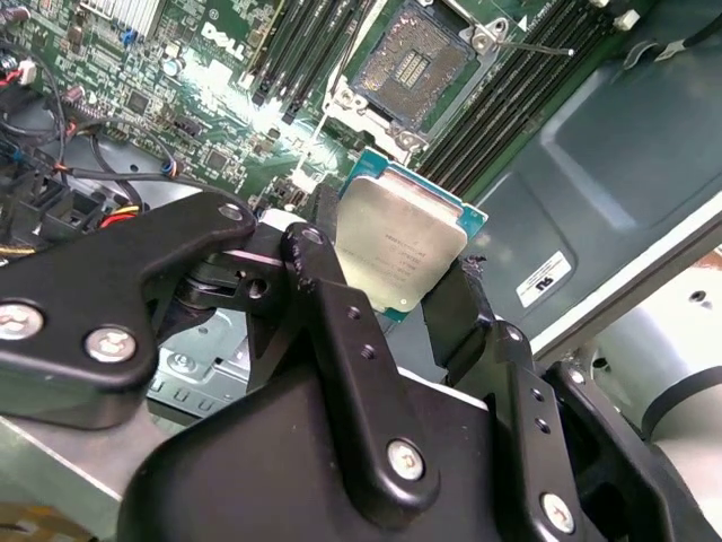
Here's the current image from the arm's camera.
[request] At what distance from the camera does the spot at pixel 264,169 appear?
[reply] 307 millimetres
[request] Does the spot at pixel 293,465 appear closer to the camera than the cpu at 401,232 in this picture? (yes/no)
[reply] yes
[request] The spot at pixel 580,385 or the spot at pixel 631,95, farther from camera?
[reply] the spot at pixel 631,95
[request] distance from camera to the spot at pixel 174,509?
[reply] 49 millimetres
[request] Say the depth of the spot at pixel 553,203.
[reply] 243 millimetres
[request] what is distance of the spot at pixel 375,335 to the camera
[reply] 84 millimetres
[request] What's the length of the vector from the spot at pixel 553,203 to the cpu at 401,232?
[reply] 139 millimetres
